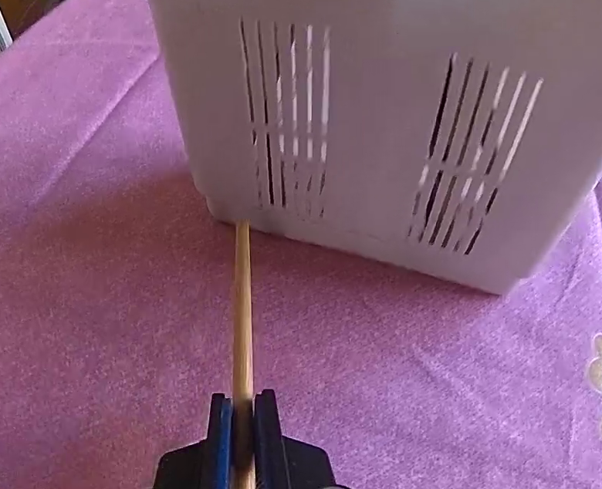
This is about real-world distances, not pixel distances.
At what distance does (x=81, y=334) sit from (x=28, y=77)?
21.5cm

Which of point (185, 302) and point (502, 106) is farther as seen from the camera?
point (185, 302)

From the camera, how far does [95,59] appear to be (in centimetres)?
28.0

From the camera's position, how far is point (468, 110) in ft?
0.373

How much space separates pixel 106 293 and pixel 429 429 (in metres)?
0.128

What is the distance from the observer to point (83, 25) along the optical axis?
0.317m

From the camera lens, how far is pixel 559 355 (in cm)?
15.9

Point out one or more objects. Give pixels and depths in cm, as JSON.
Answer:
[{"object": "white utensil basket", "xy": [401, 42], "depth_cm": 10.5}, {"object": "table", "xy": [161, 318], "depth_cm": 16.5}]

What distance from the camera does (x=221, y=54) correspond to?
0.122m

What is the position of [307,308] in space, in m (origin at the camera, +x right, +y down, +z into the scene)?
(0.002, 0.023, 0.170)

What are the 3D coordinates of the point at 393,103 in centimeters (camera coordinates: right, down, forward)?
(2.5, -3.7, 12.0)

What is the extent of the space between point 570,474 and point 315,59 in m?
0.155

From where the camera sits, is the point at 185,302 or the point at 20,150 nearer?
the point at 185,302

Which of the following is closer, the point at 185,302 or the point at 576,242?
the point at 185,302

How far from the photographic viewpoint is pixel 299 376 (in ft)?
0.504

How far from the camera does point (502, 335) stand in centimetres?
16.5

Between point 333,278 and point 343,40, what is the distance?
0.093 metres

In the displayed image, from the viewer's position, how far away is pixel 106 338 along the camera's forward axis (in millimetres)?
160
